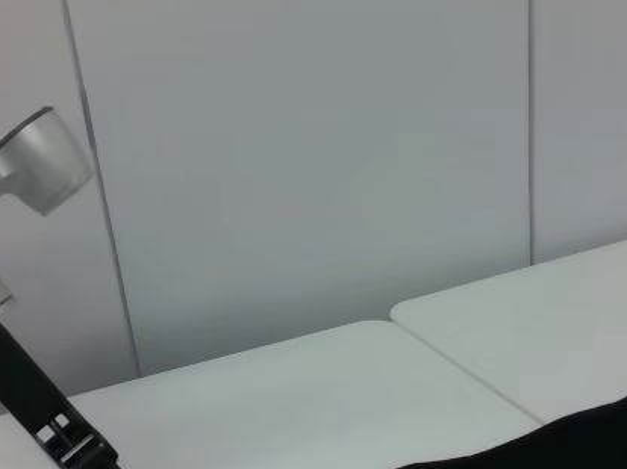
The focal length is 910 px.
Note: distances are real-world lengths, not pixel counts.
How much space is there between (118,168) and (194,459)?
0.260m

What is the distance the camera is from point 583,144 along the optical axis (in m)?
0.875

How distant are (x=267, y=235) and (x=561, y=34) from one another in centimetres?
31.6

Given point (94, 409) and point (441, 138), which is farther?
point (441, 138)

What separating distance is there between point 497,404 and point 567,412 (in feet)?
0.155

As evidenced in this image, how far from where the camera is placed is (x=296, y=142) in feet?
2.580

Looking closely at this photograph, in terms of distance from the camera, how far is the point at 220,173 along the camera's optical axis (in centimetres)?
77.6

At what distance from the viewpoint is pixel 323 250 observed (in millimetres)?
827

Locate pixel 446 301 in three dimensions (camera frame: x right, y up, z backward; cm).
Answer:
(11.8, -6.0, -81.5)

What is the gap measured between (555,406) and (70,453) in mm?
337

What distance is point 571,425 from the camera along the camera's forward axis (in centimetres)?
59.1

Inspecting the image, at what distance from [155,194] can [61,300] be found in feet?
0.393

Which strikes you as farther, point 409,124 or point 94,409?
point 409,124

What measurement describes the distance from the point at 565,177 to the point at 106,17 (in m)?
0.446

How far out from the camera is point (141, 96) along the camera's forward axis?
2.415 feet

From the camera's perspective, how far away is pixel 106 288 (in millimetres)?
778

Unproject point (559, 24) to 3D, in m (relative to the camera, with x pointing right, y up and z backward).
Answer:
(0.217, 0.185, -0.827)

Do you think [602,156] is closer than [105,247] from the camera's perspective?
No

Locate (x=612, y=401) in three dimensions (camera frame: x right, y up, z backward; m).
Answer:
(0.204, -0.114, -0.625)

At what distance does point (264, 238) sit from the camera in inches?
31.73

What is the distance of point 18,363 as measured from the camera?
1.417ft
